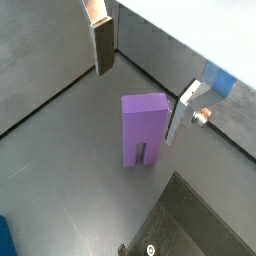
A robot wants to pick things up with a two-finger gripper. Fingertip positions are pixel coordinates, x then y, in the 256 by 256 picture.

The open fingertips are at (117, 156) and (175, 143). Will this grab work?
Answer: No

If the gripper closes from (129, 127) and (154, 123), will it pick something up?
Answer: No

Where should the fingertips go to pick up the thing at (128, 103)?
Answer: [[113, 129], [170, 121]]

